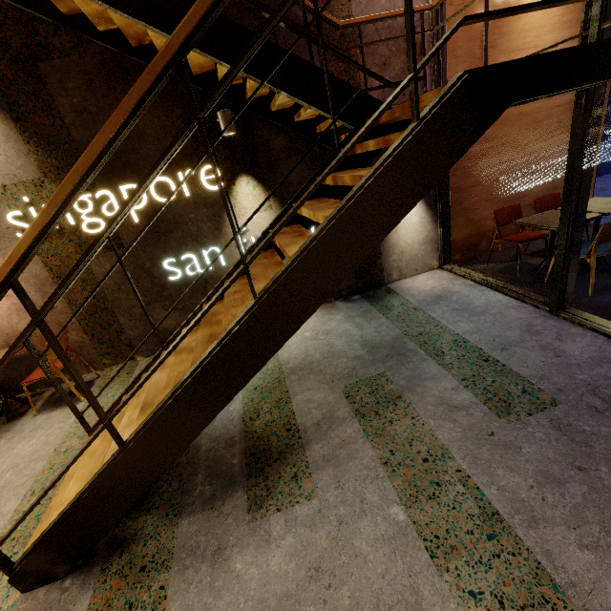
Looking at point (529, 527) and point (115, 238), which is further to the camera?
point (115, 238)

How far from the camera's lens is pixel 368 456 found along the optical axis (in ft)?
7.61

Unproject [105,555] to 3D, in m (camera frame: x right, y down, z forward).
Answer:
(-1.37, 1.71, 2.09)

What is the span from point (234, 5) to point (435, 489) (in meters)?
4.98

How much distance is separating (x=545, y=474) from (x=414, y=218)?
3.73 m

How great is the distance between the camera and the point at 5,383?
429cm

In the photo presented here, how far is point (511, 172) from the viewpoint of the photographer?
4.83 m

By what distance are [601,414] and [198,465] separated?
3.13 metres

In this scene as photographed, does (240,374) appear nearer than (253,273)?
Yes

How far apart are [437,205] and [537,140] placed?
1.84 metres

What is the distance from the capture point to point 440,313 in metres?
3.90

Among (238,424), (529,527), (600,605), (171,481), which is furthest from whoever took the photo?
(238,424)

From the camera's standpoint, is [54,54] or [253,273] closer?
[253,273]

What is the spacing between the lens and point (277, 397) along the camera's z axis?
3.15 m

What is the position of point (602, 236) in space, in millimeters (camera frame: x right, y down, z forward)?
(3167, -737, 3254)

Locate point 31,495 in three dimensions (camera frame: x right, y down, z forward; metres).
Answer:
(-2.41, 1.68, 2.70)

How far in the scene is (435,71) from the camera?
13.1ft

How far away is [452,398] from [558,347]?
125 centimetres

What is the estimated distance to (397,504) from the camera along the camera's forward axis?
6.46 feet

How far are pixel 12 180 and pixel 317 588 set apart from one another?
16.0 ft

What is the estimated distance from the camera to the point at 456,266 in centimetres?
493

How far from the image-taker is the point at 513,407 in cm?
243

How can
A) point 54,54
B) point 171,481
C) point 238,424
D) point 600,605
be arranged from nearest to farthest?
1. point 600,605
2. point 171,481
3. point 238,424
4. point 54,54
